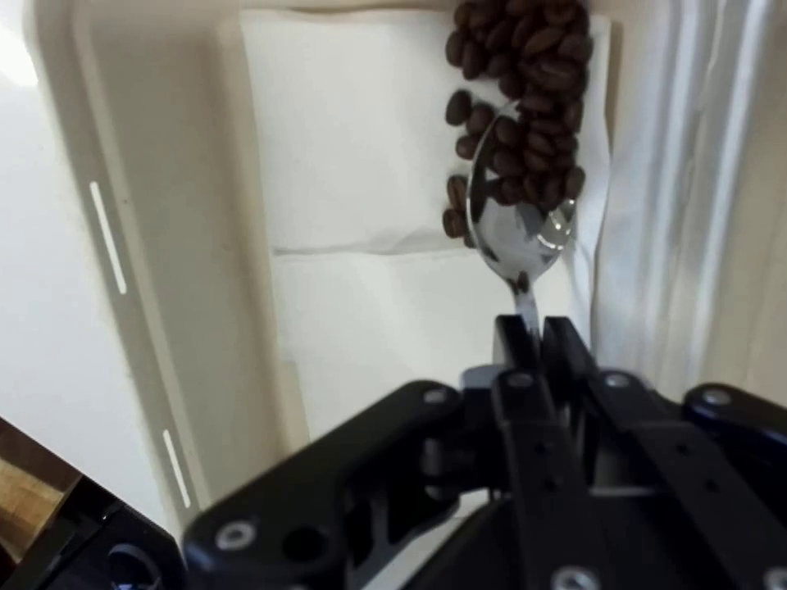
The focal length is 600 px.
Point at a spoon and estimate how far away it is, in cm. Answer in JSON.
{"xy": [522, 236], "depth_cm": 18.3}
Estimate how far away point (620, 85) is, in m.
0.176
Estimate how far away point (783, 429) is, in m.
0.109
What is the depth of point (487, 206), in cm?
18.1
